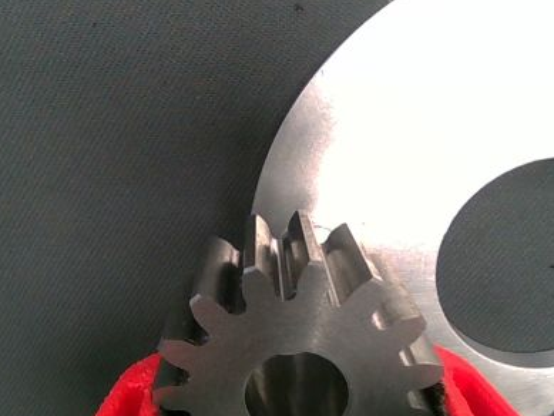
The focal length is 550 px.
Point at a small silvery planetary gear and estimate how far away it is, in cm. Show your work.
Position in the image: (316, 315)
Endpoints: (182, 409), (413, 303)
Size in pixels = √((413 - 182)² + (409 - 303)²) = 254 px
Real size ≈ 3.6 cm
Distance from the camera = focal length × real size / size in pixels = 550 × 3.6 / 254 = 7.8 cm
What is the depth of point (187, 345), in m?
0.077
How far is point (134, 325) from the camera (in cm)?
14.2
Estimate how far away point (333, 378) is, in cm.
8.5
